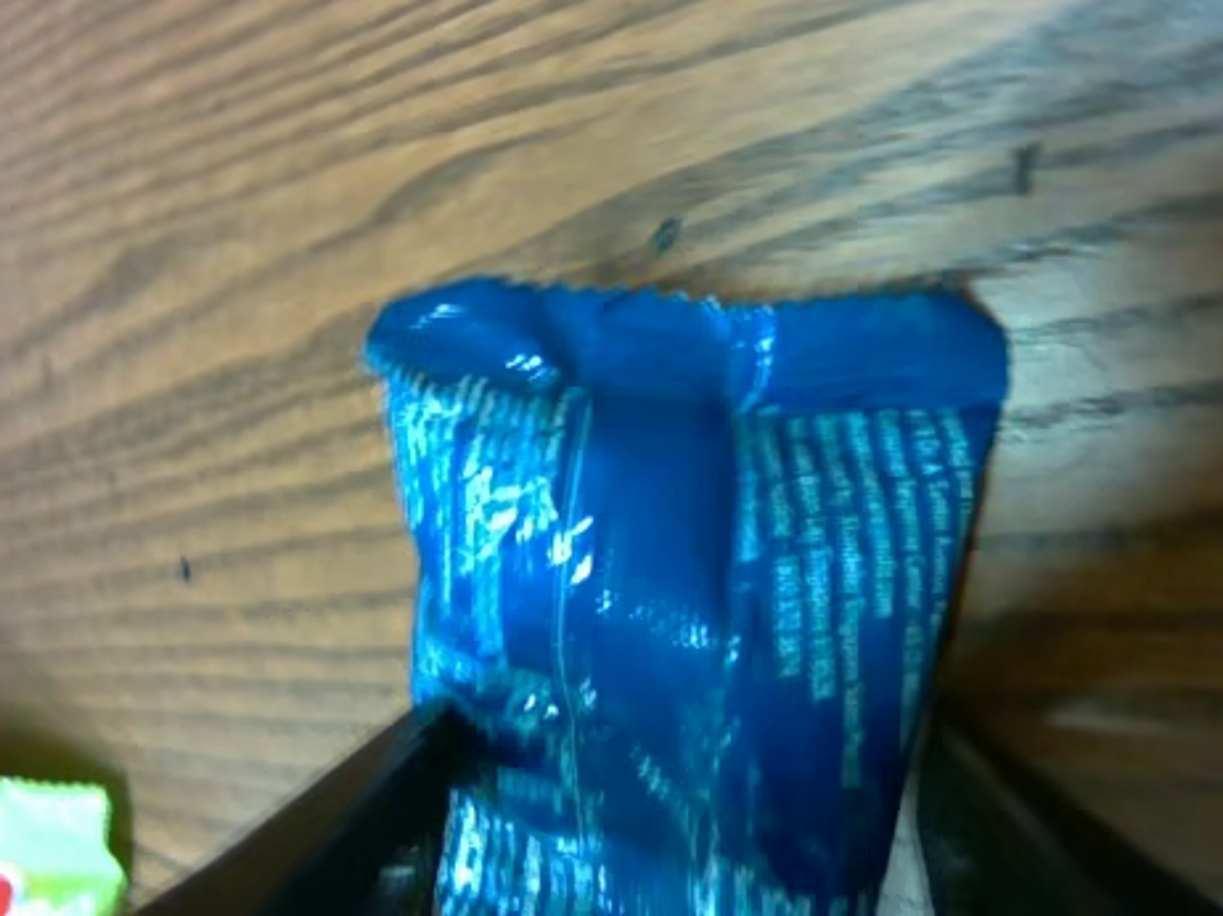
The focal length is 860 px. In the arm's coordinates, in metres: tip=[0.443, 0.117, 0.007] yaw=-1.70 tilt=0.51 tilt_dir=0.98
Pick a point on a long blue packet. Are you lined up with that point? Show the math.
Long blue packet: at (692, 464)
Going straight down, the gripper lands at: (678, 749)
Offset right in the picture: about 0.003 m
Offset up in the picture: about 0.034 m
Picture right, in the arm's axes = (cos(yaw), sin(yaw)) = (cos(-1.70), sin(-1.70)) = (-0.129, -0.992)
Picture up, in the arm's axes = (-sin(yaw), cos(yaw)) = (0.992, -0.129)
Move = offset right * picture right + offset up * picture up = 0.003 * (-0.129, -0.992) + 0.034 * (0.992, -0.129) = (0.033, -0.007) m
Goal = tip + move = (0.443, 0.117) + (0.033, -0.007) = (0.476, 0.110) m
Distance to move = sqrt(0.033^2 + (-0.007)^2) = 0.034 m
Lined up (within 0.02 m)? 0.034 >= 0.02, so no
